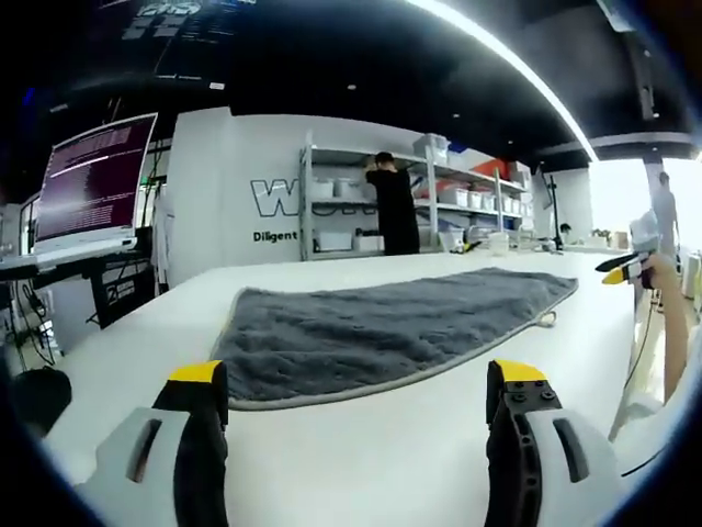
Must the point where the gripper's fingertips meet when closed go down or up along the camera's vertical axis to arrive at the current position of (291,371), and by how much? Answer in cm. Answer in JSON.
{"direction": "down", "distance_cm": 3.4}

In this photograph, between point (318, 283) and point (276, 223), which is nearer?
point (318, 283)

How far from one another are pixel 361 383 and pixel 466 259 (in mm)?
997

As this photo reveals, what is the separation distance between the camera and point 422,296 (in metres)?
0.375

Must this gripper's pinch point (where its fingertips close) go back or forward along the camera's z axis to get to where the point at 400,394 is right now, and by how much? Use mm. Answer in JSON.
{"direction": "forward", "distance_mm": 26}

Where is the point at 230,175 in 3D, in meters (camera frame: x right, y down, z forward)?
(-1.477, -1.040, 2.335)

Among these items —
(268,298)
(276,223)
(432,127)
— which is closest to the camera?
(268,298)

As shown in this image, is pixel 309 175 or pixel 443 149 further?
pixel 443 149

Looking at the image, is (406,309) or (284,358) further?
(406,309)

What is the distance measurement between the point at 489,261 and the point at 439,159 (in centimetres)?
234.7

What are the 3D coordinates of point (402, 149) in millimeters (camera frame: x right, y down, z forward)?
(706, -1714, 3191)

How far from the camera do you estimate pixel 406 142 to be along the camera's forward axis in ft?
10.557

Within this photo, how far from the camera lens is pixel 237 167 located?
7.743ft

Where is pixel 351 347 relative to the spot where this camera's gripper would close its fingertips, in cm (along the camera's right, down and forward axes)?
(-0.1, 2.8, 8.3)

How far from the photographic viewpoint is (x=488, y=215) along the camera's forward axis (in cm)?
377.4

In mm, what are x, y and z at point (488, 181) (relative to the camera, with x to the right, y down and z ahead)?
(2267, -1381, 3319)

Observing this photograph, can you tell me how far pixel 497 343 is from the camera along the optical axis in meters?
0.200

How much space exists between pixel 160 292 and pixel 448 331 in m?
2.597

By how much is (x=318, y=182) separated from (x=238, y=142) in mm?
1236

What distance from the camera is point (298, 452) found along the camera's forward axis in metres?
0.095

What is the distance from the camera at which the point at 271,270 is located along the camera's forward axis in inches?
33.61

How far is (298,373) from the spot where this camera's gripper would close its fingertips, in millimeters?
66

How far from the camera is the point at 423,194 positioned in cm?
315.8

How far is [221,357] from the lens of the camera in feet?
0.564

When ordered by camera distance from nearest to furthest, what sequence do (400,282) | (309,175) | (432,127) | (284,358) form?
(284,358) → (400,282) → (309,175) → (432,127)

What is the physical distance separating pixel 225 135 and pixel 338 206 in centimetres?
172.0

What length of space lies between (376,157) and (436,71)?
1.308 meters
